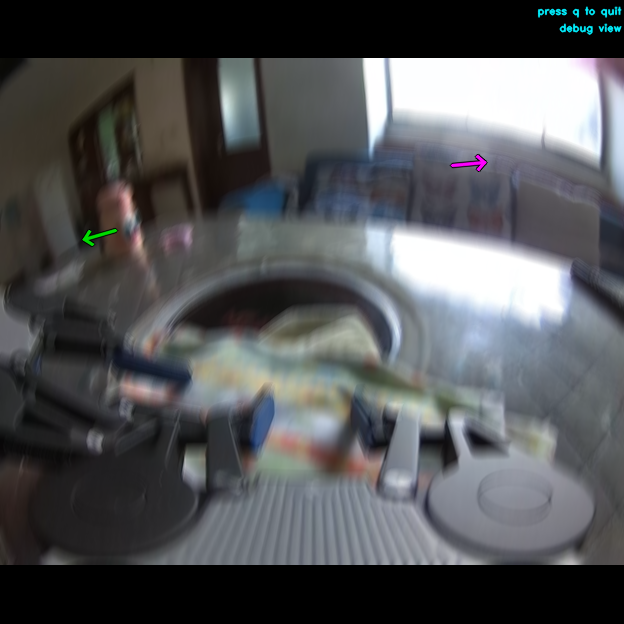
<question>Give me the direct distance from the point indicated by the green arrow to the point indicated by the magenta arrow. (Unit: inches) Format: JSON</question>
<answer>{"estimate_in": 206.8}</answer>
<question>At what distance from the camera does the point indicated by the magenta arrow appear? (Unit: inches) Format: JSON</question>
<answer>{"estimate_in": 47.7}</answer>
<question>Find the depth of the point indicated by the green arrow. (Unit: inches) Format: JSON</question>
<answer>{"estimate_in": 137.7}</answer>
